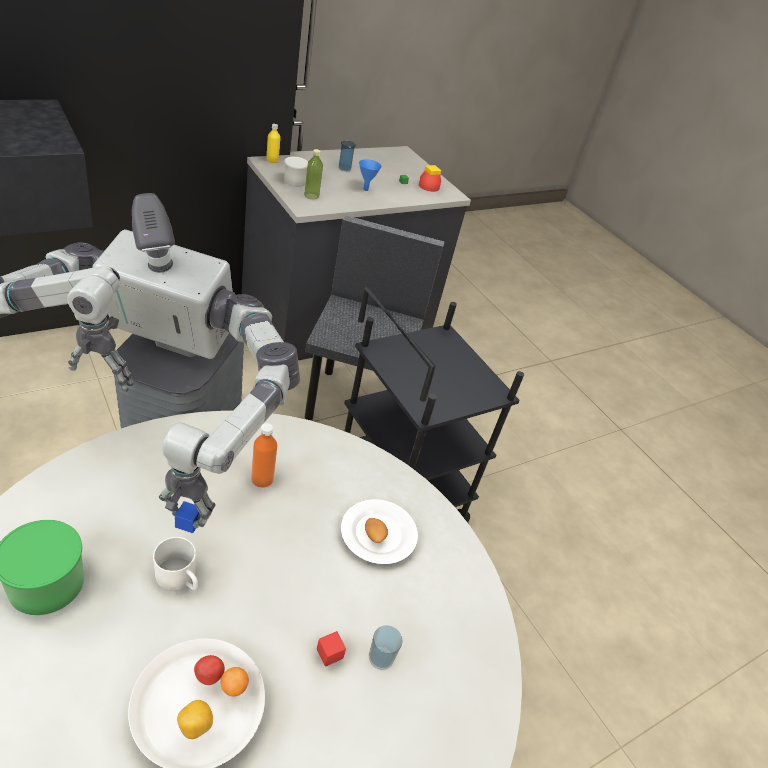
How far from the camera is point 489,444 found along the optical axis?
2.634m

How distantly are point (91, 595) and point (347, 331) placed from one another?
1.691 m

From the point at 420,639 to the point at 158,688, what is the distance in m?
0.624

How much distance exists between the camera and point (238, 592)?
1.699 metres

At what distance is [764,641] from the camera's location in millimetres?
2773

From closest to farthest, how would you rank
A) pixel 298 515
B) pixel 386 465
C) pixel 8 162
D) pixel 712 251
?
1. pixel 298 515
2. pixel 386 465
3. pixel 8 162
4. pixel 712 251

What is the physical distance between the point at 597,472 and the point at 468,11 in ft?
9.649

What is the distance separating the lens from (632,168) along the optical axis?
203.07 inches

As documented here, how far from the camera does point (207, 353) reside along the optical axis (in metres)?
2.055

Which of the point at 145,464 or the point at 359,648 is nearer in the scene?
the point at 359,648

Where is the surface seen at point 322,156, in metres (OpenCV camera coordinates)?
(-0.318, -1.178, 3.491)

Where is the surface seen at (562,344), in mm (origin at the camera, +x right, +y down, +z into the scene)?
(1094, -242, 4134)

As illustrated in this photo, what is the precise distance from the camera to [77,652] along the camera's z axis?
1519 mm

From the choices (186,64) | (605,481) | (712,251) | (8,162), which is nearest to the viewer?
(8,162)

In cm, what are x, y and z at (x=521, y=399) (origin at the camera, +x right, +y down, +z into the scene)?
(74.7, 8.4, 366.6)

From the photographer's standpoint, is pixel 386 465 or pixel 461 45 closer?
pixel 386 465

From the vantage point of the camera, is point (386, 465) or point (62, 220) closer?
point (386, 465)

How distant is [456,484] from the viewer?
9.438 feet

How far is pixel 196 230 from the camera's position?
3.453 m

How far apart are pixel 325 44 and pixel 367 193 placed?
4.078 feet

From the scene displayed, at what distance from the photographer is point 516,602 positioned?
2.701 meters

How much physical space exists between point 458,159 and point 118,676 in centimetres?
429.3

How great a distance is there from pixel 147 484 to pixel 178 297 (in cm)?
53.2
